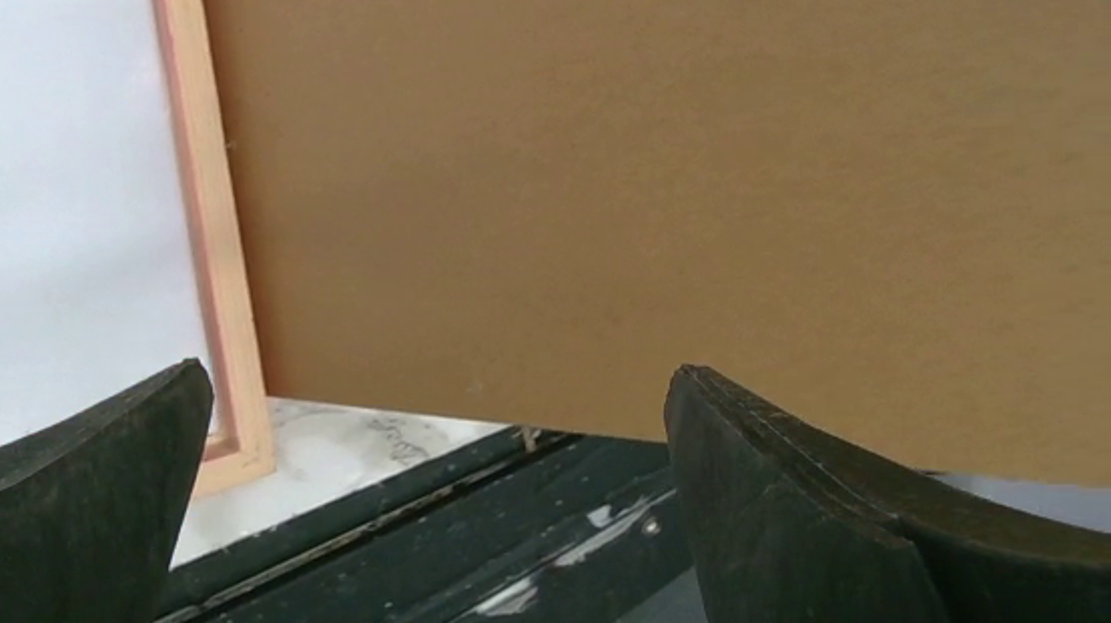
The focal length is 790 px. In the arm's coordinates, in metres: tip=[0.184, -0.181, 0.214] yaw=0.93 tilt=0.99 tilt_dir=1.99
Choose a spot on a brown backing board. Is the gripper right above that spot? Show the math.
Brown backing board: pixel (610, 91)
Where the gripper would land: (157, 311)
Gap right in the image ≈ 0.074 m
Gap up in the image ≈ 0.068 m
Image right, in the arm's axes = (cos(yaw), sin(yaw)) = (cos(0.93), sin(0.93)) = (0.598, 0.802)
Image up, in the arm's axes = (-sin(yaw), cos(yaw)) = (-0.802, 0.598)
Move = gap right · image right + gap up · image up = 0.074 · (0.598, 0.802) + 0.068 · (-0.802, 0.598) = (-0.010, 0.100) m
Goal = tip + move = (0.184, -0.181) + (-0.010, 0.100) = (0.174, -0.081) m
Length of the move = √((-0.010)² + 0.100²) = 0.100 m
Lined up (within 0.02 m)? 0.100 ≥ 0.02, so no
